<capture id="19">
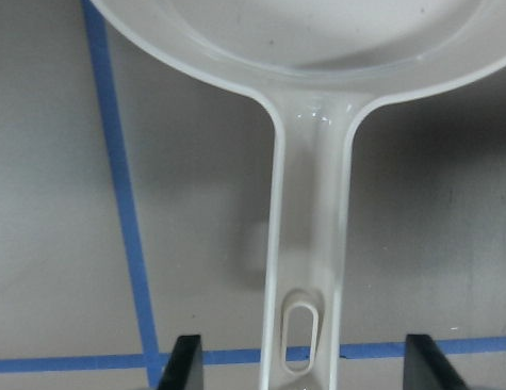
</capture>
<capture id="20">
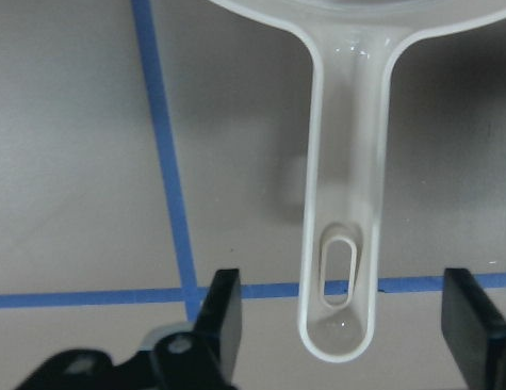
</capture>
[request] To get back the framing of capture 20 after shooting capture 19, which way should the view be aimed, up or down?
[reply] down
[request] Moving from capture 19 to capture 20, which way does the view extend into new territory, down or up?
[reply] down
